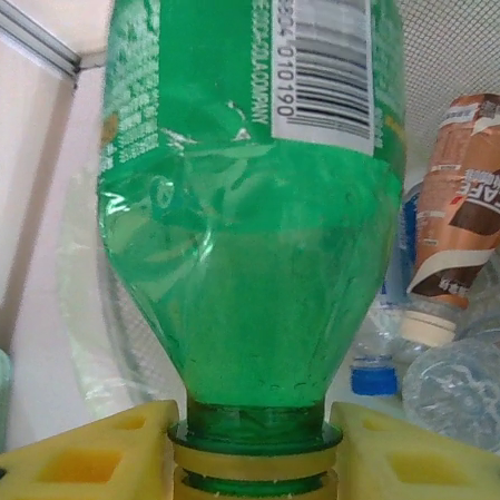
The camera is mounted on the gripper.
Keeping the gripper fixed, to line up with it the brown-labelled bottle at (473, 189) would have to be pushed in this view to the left.
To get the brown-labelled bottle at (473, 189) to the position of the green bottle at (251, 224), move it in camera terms 137 mm to the left, 41 mm down and 197 mm back.
